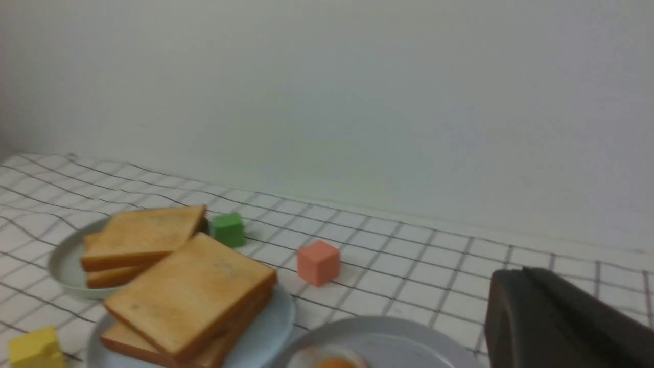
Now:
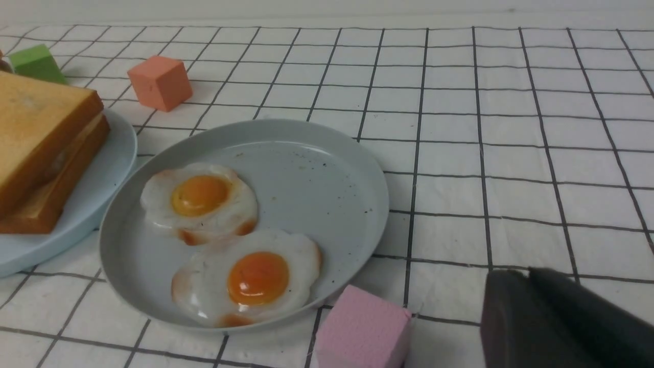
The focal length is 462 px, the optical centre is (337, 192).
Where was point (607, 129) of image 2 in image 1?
out of view
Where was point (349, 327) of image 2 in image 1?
out of view
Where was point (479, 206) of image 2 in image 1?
out of view
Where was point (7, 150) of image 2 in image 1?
[205, 306]
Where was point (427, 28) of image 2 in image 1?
[553, 254]
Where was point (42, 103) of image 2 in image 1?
[236, 272]
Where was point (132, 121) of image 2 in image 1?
[289, 290]
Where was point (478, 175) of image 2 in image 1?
out of view
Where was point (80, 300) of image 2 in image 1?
out of view
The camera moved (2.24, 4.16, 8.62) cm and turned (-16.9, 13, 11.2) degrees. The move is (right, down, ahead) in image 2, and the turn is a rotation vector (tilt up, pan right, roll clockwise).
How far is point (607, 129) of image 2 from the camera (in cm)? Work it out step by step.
Same point in image 1: out of view, so can't triangulate
Depth: about 36.3 cm
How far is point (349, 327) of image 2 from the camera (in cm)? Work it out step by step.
Same point in image 1: out of view, so can't triangulate
Depth: about 21.9 cm
